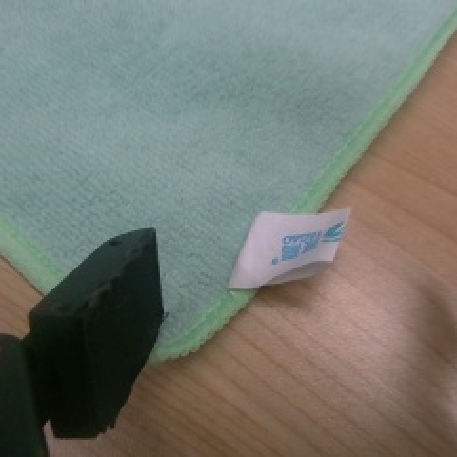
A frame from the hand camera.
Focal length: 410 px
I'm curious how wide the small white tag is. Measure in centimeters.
2.7 centimetres
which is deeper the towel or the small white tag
the towel
